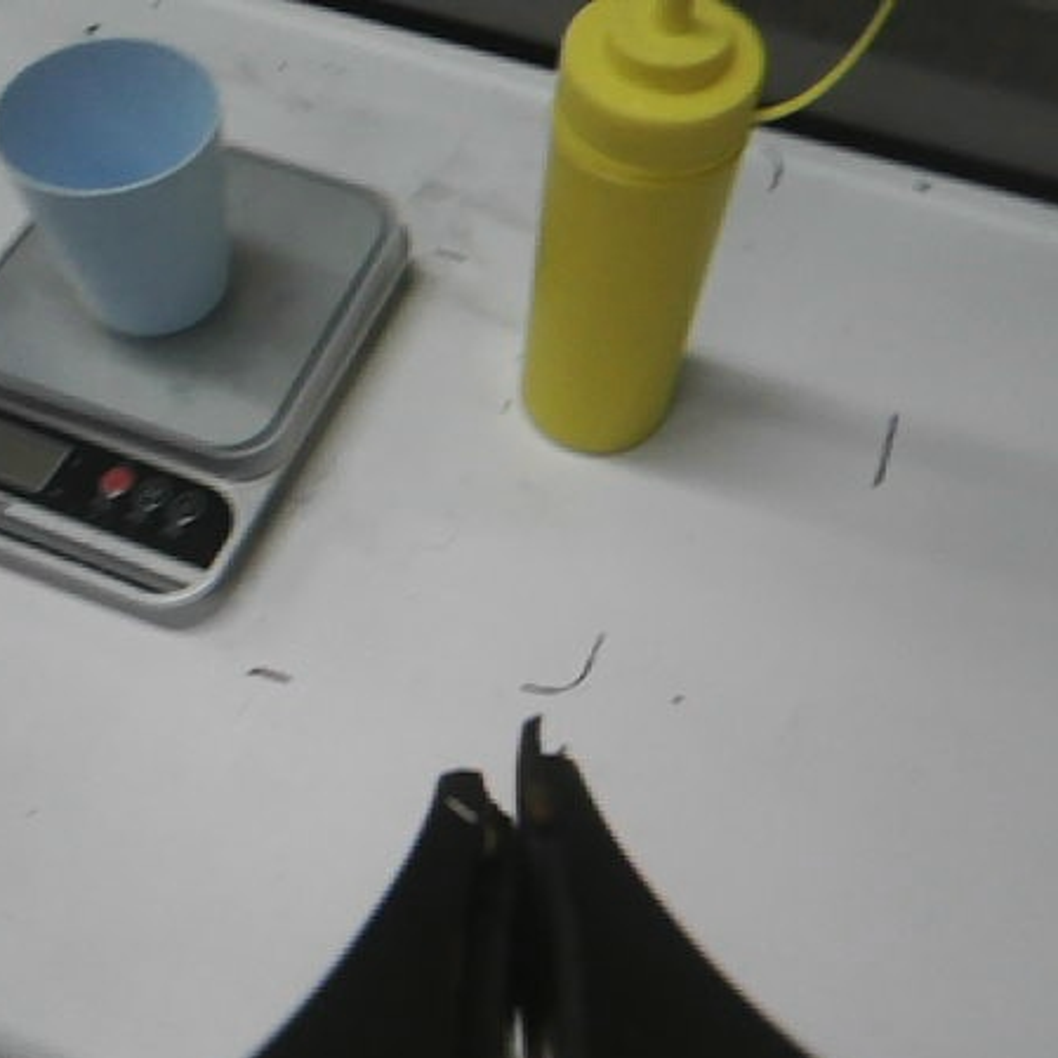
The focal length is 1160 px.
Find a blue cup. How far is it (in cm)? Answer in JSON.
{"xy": [107, 128], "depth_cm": 42.4}
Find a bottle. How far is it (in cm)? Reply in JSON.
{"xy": [663, 76], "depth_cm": 33.4}
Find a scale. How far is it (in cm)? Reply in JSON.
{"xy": [111, 465], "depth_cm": 43.7}
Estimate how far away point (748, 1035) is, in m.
0.07
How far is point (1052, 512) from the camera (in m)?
0.47
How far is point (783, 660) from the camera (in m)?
0.43
